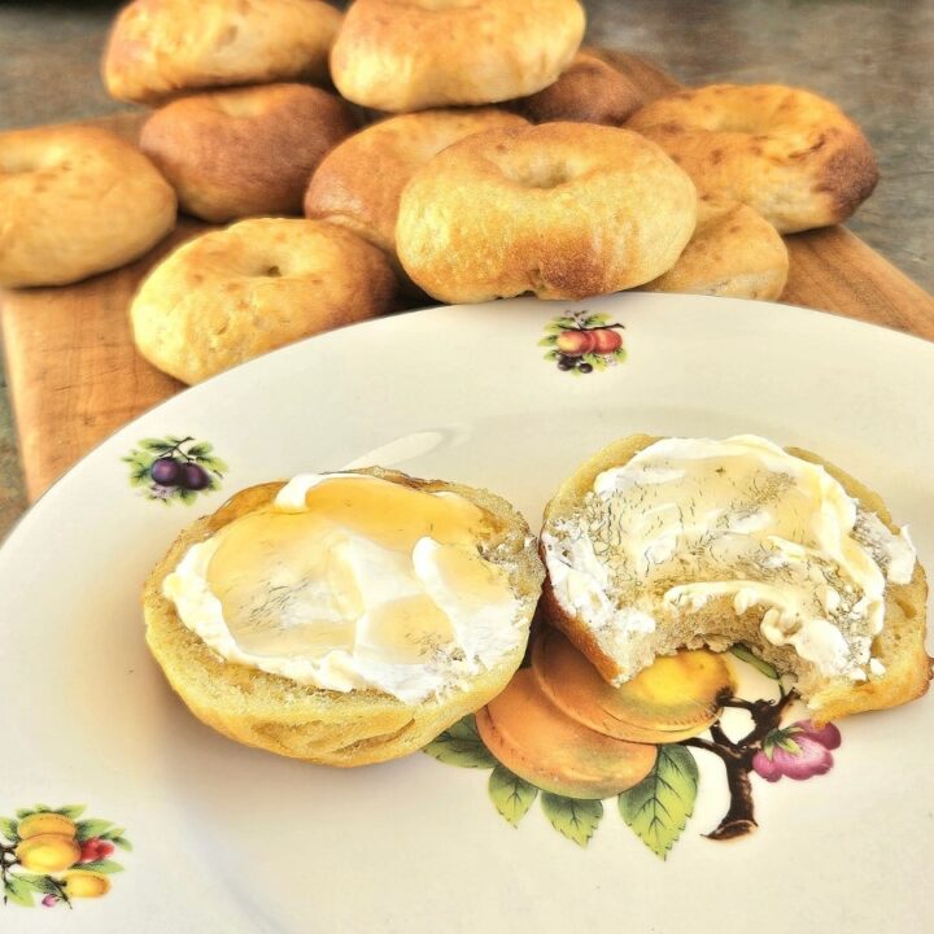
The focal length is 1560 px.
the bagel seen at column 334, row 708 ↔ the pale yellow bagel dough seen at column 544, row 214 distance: 0.181 m
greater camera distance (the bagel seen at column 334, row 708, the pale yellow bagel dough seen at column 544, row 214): the pale yellow bagel dough
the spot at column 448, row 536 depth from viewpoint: 0.394 m
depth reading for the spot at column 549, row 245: 0.476 m
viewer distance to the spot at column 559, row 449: 0.469 m
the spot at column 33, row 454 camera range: 0.506 m
